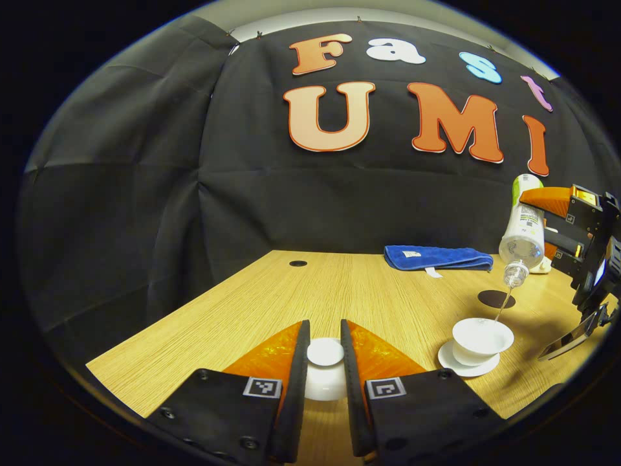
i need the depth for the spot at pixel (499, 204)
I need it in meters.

0.501

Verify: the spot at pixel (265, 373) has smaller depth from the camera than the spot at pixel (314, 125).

yes

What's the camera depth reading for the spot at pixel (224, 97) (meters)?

0.568

